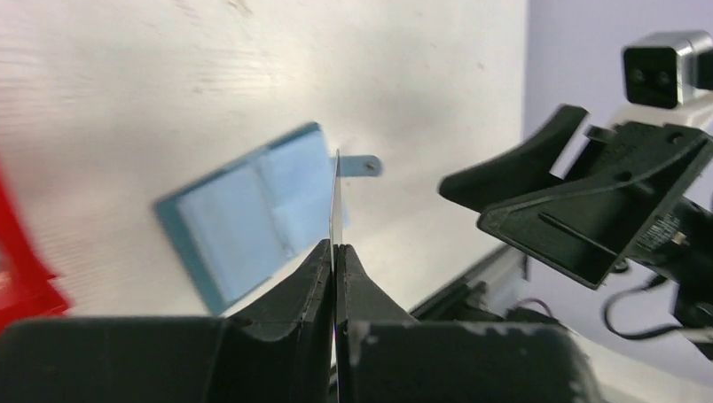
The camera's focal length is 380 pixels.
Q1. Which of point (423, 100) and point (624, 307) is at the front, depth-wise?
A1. Point (423, 100) is closer.

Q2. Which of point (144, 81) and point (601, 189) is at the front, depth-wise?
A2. Point (601, 189) is closer.

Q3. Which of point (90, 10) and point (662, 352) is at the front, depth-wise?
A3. Point (90, 10) is closer.

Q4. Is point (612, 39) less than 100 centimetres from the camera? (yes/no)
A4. Yes.

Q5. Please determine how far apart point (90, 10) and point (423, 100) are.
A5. Somewhere around 35.1 centimetres.

